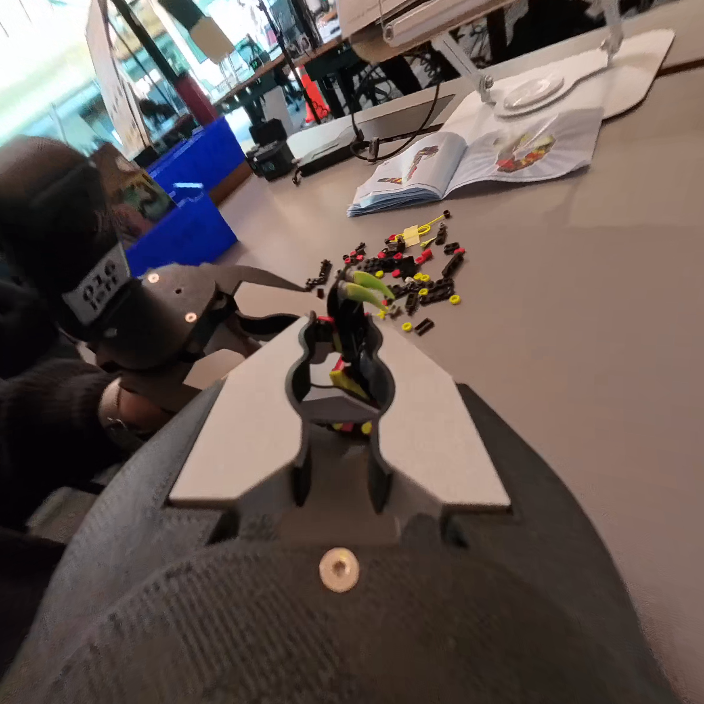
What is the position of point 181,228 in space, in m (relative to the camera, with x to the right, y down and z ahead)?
(-0.281, -0.205, 0.524)

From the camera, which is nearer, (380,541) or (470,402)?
(470,402)

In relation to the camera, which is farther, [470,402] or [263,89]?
[263,89]

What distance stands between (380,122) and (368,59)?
0.250 meters

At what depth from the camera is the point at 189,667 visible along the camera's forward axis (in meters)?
0.041

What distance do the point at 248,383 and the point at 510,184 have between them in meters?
0.346

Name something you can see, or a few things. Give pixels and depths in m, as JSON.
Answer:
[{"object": "lime horns", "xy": [374, 281], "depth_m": 0.131}, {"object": "monitor stand", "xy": [541, 83], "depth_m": 0.387}, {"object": "open instruction booklet", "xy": [478, 163], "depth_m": 0.350}, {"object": "model", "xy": [350, 347], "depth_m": 0.151}]

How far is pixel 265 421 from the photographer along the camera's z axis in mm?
80

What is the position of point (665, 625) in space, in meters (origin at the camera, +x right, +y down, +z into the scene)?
(0.117, 0.102, 0.128)

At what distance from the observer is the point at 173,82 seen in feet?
2.660

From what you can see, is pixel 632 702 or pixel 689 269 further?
pixel 689 269

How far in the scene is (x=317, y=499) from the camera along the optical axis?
0.222m

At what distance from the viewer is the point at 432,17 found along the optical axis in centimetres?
30.2

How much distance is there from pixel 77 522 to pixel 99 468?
4.696 ft

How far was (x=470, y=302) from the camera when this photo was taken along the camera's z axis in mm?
261

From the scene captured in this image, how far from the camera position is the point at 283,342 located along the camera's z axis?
0.361 ft

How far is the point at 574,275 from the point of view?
23.2 cm

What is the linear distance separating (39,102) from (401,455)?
6.578 metres
